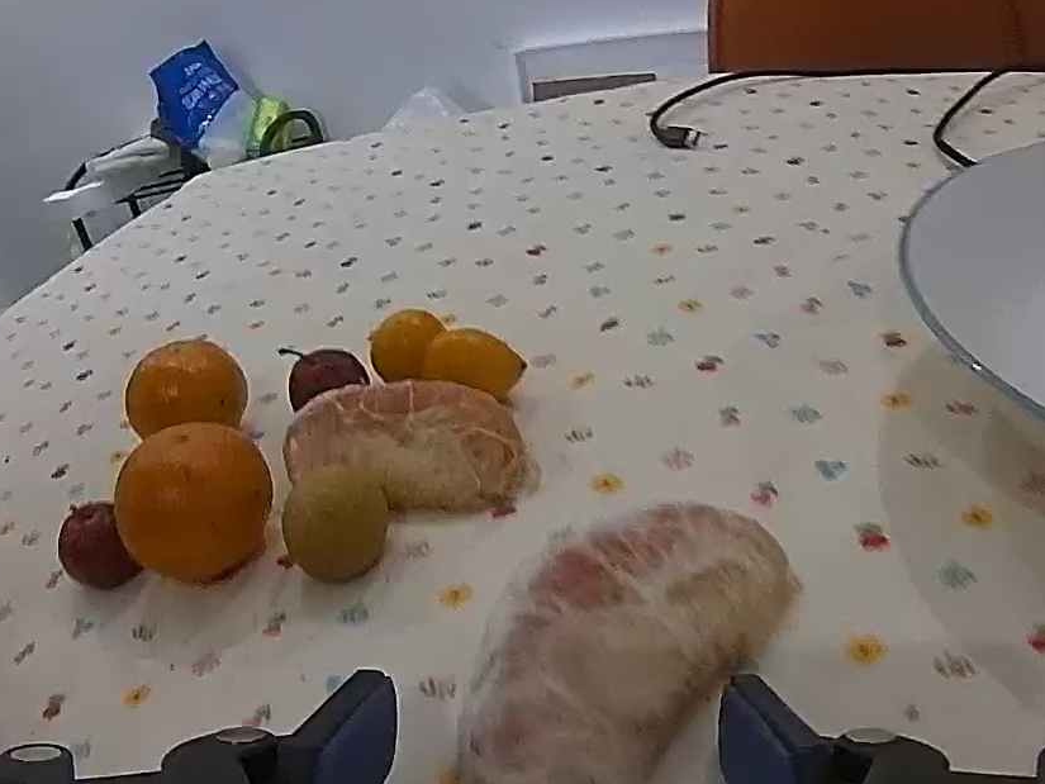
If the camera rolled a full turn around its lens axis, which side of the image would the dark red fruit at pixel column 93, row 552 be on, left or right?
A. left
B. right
A
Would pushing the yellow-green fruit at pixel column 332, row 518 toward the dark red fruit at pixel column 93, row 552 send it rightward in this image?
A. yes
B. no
B
